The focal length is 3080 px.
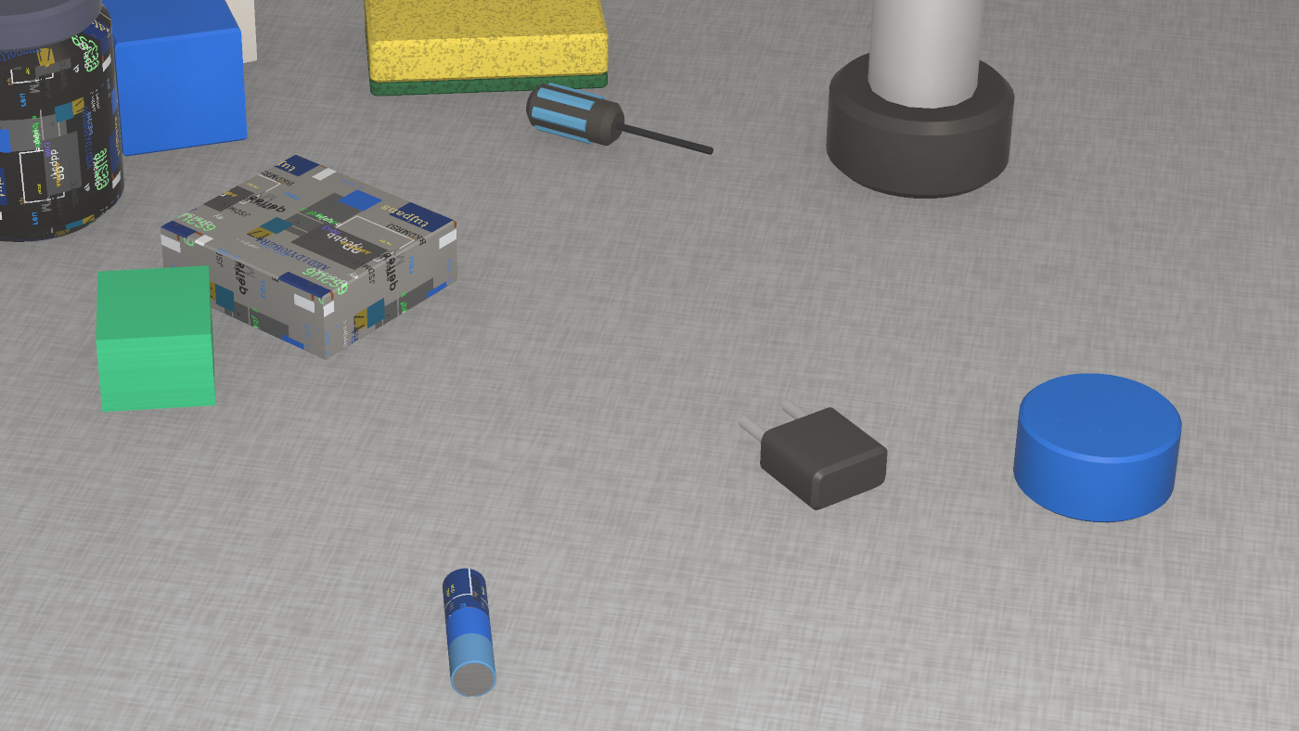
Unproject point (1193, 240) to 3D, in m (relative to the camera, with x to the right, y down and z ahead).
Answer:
(0.216, -0.049, 1.223)

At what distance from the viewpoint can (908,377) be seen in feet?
3.72

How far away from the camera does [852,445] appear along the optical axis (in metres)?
1.06

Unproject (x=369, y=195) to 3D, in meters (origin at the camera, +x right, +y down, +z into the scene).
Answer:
(-0.108, -0.065, 1.186)

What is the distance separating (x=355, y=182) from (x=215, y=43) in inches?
4.06

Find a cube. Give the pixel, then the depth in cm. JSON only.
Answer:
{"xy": [177, 74], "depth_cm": 125.3}

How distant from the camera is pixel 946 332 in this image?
1.16m

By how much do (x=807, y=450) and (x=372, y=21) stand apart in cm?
35.6

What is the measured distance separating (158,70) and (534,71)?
16.5 cm

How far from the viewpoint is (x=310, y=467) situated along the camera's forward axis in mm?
1077

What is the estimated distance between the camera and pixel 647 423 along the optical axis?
43.48 inches

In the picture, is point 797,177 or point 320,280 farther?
point 797,177

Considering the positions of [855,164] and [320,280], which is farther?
[855,164]

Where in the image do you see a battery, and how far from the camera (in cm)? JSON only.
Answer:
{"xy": [469, 633], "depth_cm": 97.5}

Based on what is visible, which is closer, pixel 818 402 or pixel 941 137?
pixel 818 402

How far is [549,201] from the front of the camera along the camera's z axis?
1.24 metres

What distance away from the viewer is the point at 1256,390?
113.1cm

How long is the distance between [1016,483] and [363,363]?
24.4cm

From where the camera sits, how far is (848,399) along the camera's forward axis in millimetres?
1120
